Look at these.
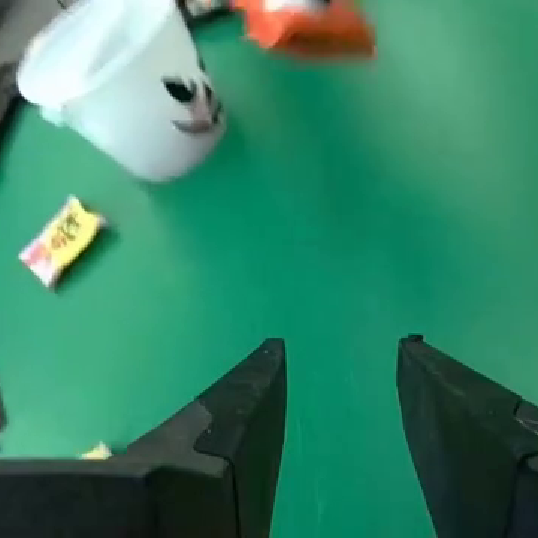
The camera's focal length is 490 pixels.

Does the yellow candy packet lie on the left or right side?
left
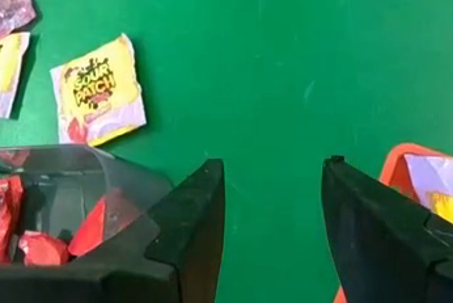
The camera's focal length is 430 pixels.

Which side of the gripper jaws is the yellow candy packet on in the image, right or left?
left
